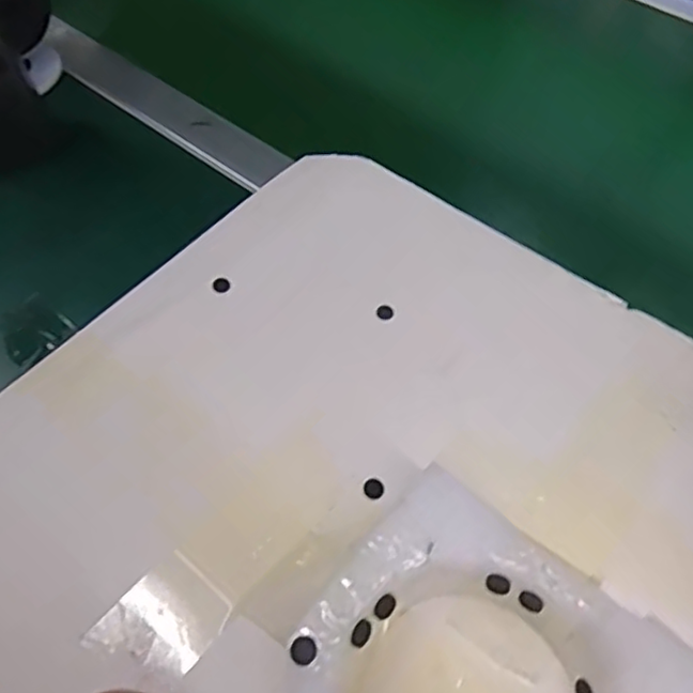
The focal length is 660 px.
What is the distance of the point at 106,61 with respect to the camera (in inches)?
21.08

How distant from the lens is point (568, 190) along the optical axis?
131.8 cm

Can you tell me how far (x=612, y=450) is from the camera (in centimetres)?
34.8

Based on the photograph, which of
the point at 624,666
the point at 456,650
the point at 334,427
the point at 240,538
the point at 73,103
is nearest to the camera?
the point at 624,666

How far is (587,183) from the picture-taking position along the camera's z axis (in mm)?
1288

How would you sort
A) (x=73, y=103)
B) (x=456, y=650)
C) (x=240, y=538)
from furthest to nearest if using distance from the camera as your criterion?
(x=73, y=103), (x=240, y=538), (x=456, y=650)

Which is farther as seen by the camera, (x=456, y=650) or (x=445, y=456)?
(x=445, y=456)

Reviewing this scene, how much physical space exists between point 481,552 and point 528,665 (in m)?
0.056

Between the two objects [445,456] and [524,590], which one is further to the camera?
[445,456]

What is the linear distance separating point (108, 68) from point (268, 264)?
256 mm

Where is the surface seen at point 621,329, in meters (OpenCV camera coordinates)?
(0.167, -0.010, 0.380)

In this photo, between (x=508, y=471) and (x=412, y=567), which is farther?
(x=508, y=471)

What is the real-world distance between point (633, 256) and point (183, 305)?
3.703ft

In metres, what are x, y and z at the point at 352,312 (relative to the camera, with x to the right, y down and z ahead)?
(0.005, -0.022, 0.404)

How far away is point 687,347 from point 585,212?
1030mm

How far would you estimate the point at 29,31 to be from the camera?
0.507m

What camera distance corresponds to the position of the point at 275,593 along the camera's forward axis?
0.316 metres

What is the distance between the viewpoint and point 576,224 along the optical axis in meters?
1.338

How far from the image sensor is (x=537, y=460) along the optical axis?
1.139 feet

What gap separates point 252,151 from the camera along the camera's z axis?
520 mm

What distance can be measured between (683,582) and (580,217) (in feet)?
3.742

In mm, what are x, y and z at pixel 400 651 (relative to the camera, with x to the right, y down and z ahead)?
(26, 130, 302)

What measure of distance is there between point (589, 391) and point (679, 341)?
6.8 cm
